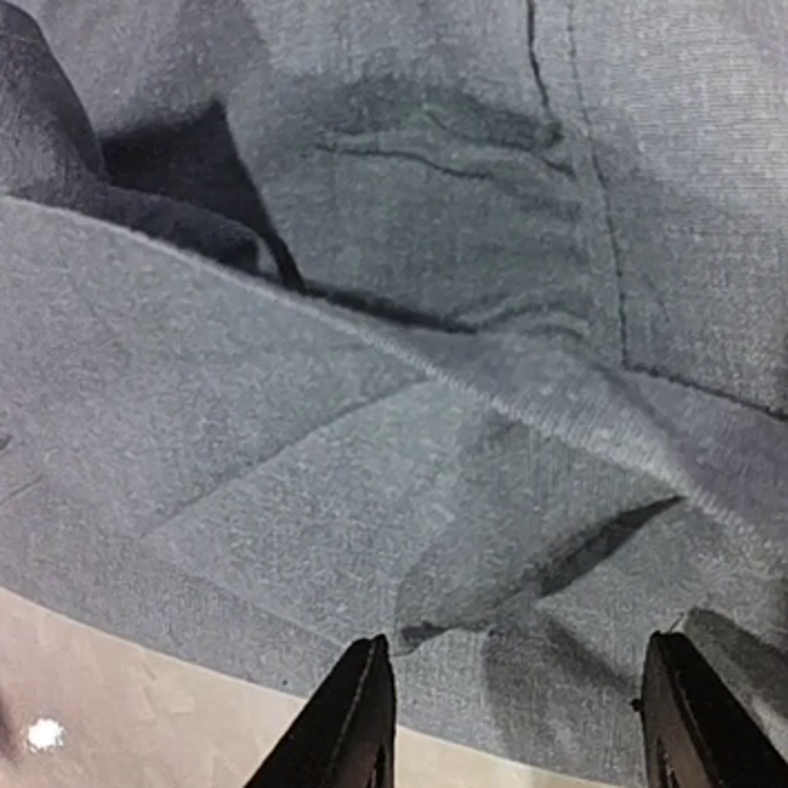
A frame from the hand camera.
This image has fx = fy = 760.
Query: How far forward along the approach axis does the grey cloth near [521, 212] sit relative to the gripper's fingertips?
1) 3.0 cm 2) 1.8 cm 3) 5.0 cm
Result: 3
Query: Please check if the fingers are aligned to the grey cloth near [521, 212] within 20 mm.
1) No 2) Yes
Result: 1
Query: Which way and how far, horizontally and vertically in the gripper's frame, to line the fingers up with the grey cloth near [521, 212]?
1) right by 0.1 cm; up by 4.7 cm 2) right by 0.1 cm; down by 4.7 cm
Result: 1
